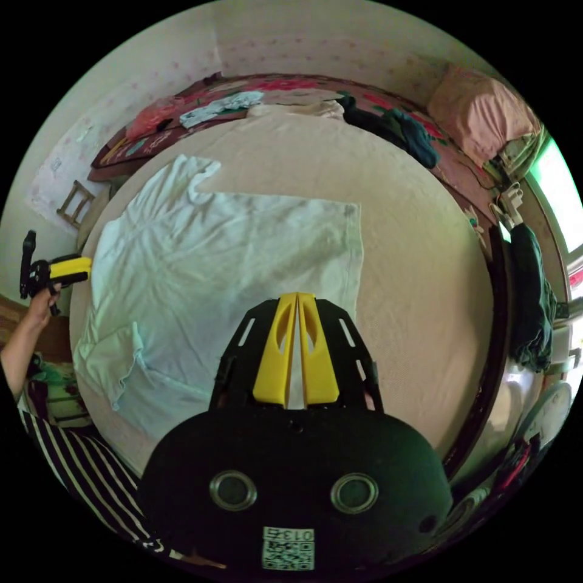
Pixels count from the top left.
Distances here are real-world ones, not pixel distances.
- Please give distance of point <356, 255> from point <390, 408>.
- Around 0.228 m.
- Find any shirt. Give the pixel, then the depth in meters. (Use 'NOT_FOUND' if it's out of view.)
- <231, 262>, 0.234 m
